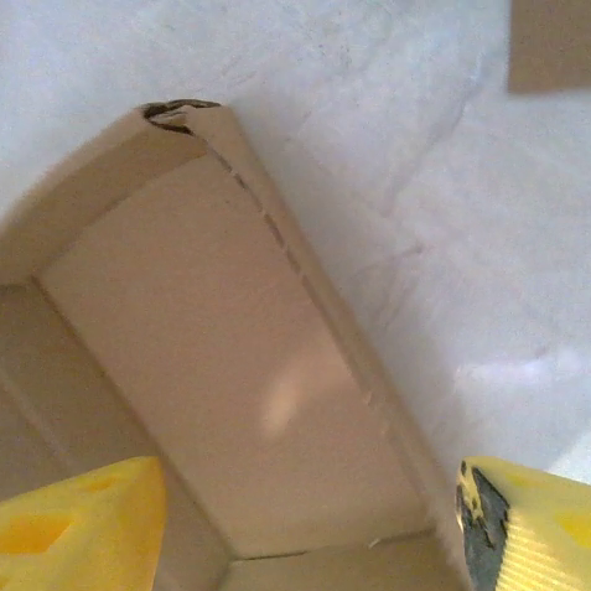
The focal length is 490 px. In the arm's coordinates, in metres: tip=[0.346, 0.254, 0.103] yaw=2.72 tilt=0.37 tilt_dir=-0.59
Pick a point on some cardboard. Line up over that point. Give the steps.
Cardboard: pixel (573, 43)
Where the gripper would land: (401, 299)
Gap right in the image ≈ 0.041 m
Gap up in the image ≈ 0.080 m
Image right, in the arm's axes = (cos(yaw), sin(yaw)) = (cos(2.72), sin(2.72)) = (-0.912, 0.409)
Image up, in the arm's axes = (-sin(yaw), cos(yaw)) = (-0.409, -0.912)
Move = gap right · image right + gap up · image up = 0.041 · (-0.912, 0.409) + 0.080 · (-0.409, -0.912) = (-0.070, -0.056) m
Target = tip + move = (0.346, 0.254) + (-0.070, -0.056) = (0.276, 0.198) m
Distance to move = √((-0.070)² + (-0.056)²) = 0.090 m
Already lined up (within 0.02 m)? 0.090 ≥ 0.02, so no
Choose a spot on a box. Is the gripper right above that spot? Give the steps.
Box: pixel (151, 309)
Where the gripper would land: (401, 299)
Gap right in the image ≈ -0.112 m
Gap up in the image ≈ -0.019 m
Image right, in the arm's axes = (cos(yaw), sin(yaw)) = (cos(2.72), sin(2.72)) = (-0.912, 0.409)
Image up, in the arm's axes = (-sin(yaw), cos(yaw)) = (-0.409, -0.912)
Move = gap right · image right + gap up · image up = -0.112 · (-0.912, 0.409) + (-0.019) · (-0.409, -0.912) = (0.110, -0.028) m
Target = tip + move = (0.346, 0.254) + (0.110, -0.028) = (0.456, 0.226) m
Distance to move = √(0.110² + (-0.028)²) = 0.114 m
Lined up (within 0.02 m)? 0.114 ≥ 0.02, so no
